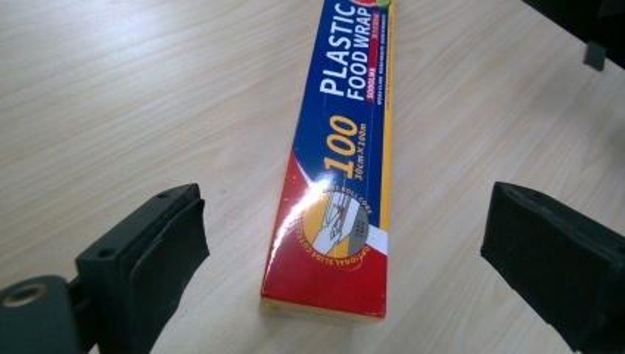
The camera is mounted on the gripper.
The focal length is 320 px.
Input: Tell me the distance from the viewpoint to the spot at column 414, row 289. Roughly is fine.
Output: 19 cm
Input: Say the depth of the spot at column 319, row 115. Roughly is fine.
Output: 17 cm
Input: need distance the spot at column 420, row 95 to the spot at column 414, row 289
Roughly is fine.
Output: 16 cm
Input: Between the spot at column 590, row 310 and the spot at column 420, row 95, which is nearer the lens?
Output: The spot at column 590, row 310
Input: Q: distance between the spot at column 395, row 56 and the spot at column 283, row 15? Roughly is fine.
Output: 11 cm
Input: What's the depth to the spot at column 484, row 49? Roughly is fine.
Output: 31 cm
